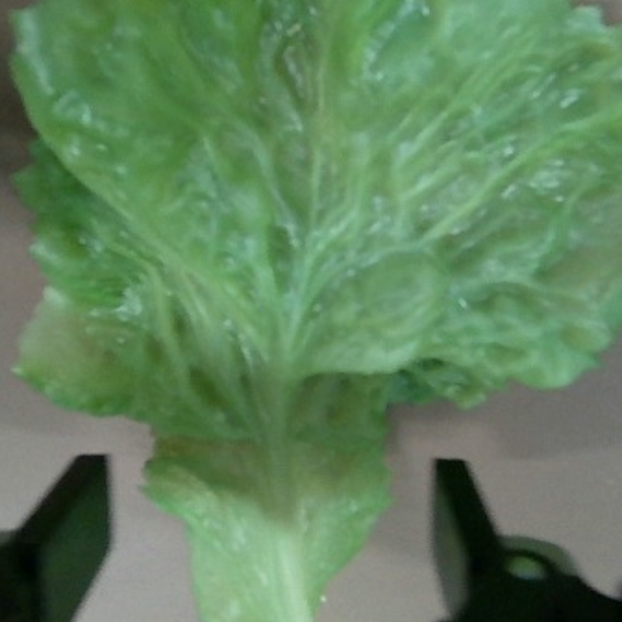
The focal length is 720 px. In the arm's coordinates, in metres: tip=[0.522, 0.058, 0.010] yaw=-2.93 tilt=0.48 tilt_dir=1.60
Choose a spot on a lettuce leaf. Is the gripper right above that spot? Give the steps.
Lettuce leaf: pixel (337, 243)
Spot straight below the gripper: (275, 487)
Error right in the picture ≈ 0.013 m
Error up in the picture ≈ 0.071 m
Picture right, in the arm's axes = (cos(yaw), sin(yaw)) = (cos(-2.93), sin(-2.93)) = (-0.978, -0.210)
Picture up, in the arm's axes = (-sin(yaw), cos(yaw)) = (0.210, -0.978)
Move = error right * picture right + error up * picture up = 0.013 * (-0.978, -0.210) + 0.071 * (0.210, -0.978) = (0.002, -0.072) m
Goal = tip + move = (0.522, 0.058) + (0.002, -0.072) = (0.524, -0.014) m
Distance to move = sqrt(0.002^2 + (-0.072)^2) = 0.072 m
Lined up (within 0.02 m)? 0.072 >= 0.02, so no
